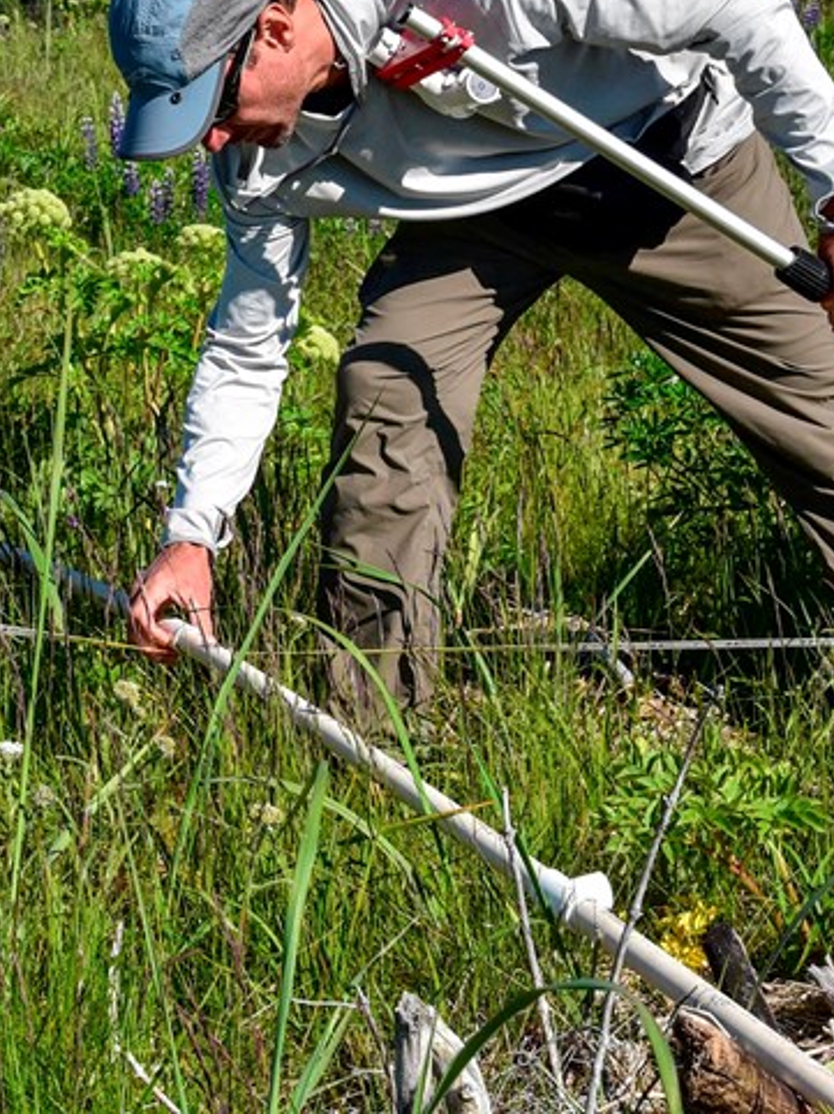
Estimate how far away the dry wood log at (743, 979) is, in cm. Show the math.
Opposite edges: (719, 919), (768, 1025)
True size ≈ 14.7 cm
Apparent size = √((768 - 719)² + (1025 - 919)²) = 117 px
Focal length ≈ 1760 px
Distance from the camera = focal length × true size / apparent size = 1760 × 14.7 / 117 = 221.1 cm
